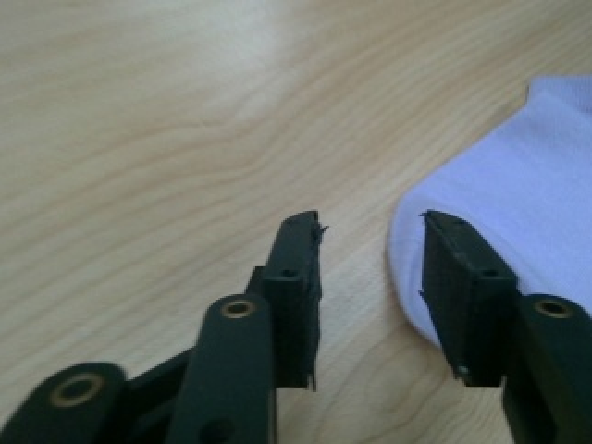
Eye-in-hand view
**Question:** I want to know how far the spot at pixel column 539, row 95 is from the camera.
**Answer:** 179mm

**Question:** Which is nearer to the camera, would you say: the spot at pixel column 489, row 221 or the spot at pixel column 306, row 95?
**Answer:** the spot at pixel column 489, row 221

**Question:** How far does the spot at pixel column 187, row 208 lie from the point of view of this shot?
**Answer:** 149mm

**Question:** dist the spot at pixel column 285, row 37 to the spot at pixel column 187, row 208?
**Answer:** 107mm

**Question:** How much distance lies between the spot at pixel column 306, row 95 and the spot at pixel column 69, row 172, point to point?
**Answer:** 100mm

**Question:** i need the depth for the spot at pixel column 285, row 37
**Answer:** 202mm

